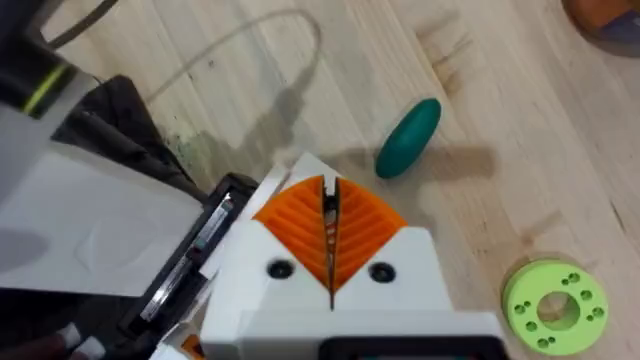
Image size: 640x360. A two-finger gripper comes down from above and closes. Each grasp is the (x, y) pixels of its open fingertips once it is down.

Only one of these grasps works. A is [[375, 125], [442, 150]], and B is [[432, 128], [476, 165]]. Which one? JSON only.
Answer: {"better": "A", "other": "finger_hits_object"}

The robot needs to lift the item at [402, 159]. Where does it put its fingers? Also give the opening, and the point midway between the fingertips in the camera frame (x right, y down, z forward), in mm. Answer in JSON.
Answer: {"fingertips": [[385, 123], [431, 155]], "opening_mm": 56, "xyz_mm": [83, -35, 362]}

